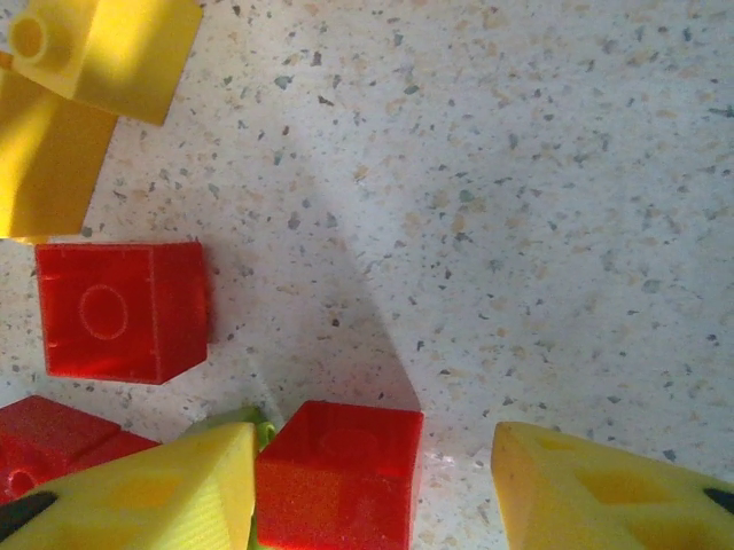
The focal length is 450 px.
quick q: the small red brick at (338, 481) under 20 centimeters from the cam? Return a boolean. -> True
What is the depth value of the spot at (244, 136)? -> The picture puts the spot at (244, 136) at a depth of 11.4 centimeters.
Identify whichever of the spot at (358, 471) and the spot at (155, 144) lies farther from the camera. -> For the spot at (358, 471) versus the spot at (155, 144), the deeper object is the spot at (155, 144).
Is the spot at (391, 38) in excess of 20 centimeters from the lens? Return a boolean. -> False
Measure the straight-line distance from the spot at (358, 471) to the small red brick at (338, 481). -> The segment joining the spot at (358, 471) and the small red brick at (338, 481) has a length of 0.4 centimeters.
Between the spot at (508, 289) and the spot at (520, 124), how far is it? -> The estimated distance from the spot at (508, 289) to the spot at (520, 124) is 3.8 centimeters.
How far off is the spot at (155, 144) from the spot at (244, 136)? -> distance from the spot at (244, 136) to the spot at (155, 144) is roughly 2.6 centimeters
